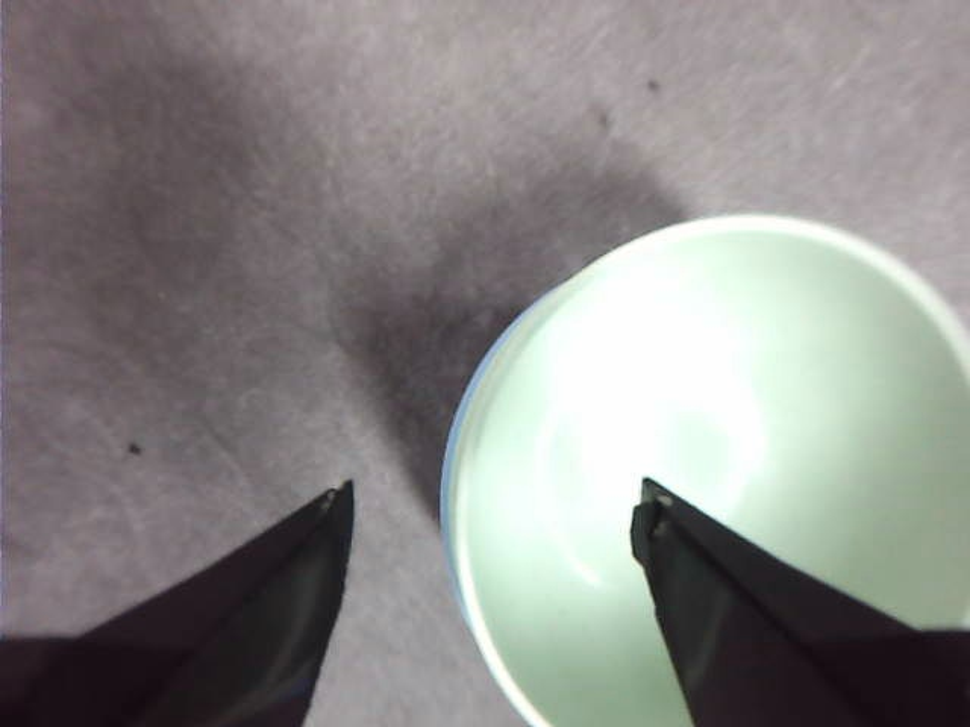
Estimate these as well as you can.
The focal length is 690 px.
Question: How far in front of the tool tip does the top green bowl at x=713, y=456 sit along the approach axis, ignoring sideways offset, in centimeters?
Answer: 10.6 centimeters from the fingertips.

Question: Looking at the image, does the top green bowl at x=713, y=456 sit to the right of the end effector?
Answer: yes

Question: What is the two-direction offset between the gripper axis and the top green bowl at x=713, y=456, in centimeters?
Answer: Move the gripper 7.8 centimeters right and 4.6 centimeters down.

